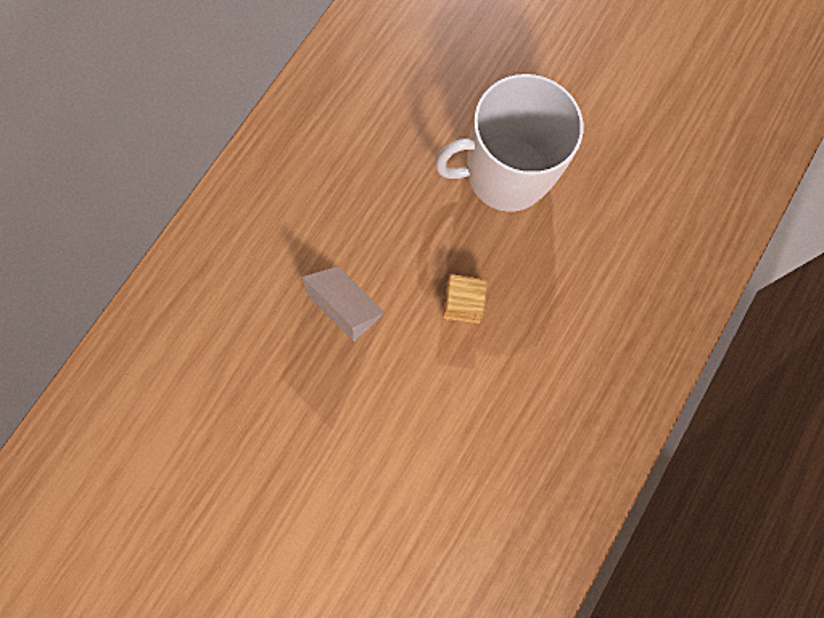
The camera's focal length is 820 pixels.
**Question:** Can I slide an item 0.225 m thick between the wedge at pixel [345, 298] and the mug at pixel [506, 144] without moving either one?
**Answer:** No.

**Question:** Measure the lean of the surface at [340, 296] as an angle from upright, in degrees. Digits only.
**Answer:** 34

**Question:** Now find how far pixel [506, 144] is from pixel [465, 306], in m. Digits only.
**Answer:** 0.187

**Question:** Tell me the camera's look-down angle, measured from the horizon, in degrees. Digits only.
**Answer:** 75

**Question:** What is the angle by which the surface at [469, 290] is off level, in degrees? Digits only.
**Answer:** 0

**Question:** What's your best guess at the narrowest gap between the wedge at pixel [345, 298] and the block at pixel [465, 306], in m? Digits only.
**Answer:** 0.055

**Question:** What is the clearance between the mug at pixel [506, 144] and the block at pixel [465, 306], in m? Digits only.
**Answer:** 0.078

